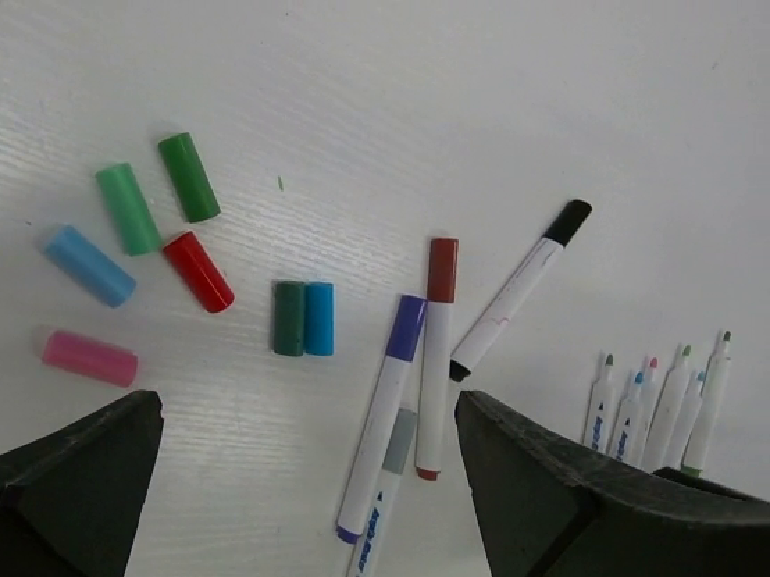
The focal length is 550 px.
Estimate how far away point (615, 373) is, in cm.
34.5
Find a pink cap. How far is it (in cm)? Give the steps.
Pixel: (82, 355)
Opposite edges: (47, 344), (137, 372)
Size in pixels = sqrt((137 - 47)**2 + (372 - 344)**2) = 94 px
Actual size ~ 3.2 cm
Distance = focal length * actual size / size in pixels = 550 * 3.2 / 94 = 18.7 cm
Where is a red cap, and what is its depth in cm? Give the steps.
Pixel: (184, 250)
Opposite edges: (176, 240), (223, 309)
Size in pixels = sqrt((223 - 176)**2 + (309 - 240)**2) = 83 px
Actual size ~ 3.1 cm
Distance = focal length * actual size / size in pixels = 550 * 3.1 / 83 = 20.5 cm
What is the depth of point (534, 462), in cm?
9.4
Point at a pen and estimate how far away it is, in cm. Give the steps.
Pixel: (542, 256)
Opposite edges: (450, 377), (584, 201)
Size in pixels = sqrt((584 - 450)**2 + (377 - 201)**2) = 221 px
Actual size ~ 12.1 cm
Distance = focal length * actual size / size in pixels = 550 * 12.1 / 221 = 30.1 cm
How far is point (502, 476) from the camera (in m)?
0.112
